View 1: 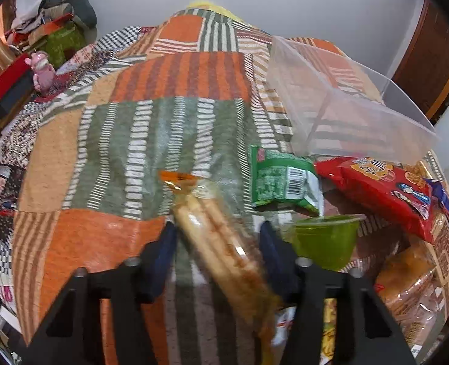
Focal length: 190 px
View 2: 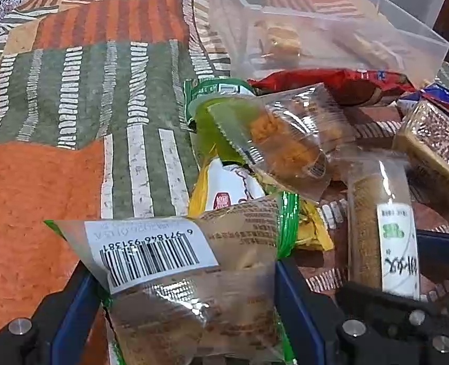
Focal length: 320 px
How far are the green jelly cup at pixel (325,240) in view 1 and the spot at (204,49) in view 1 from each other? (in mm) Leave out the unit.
496
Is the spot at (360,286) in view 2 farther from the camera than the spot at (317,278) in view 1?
Yes.
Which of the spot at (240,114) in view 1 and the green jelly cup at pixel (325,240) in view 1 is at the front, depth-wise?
green jelly cup at pixel (325,240) in view 1
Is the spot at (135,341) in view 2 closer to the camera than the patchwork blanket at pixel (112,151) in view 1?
Yes.
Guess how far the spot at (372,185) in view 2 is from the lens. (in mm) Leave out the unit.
164
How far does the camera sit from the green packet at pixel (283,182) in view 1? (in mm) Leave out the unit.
137
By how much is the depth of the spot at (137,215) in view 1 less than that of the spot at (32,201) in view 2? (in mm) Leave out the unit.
39
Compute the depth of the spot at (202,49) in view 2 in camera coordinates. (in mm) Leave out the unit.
336
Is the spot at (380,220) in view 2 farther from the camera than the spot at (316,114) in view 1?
Yes.
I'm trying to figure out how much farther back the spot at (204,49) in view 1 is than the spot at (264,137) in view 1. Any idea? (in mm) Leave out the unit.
213
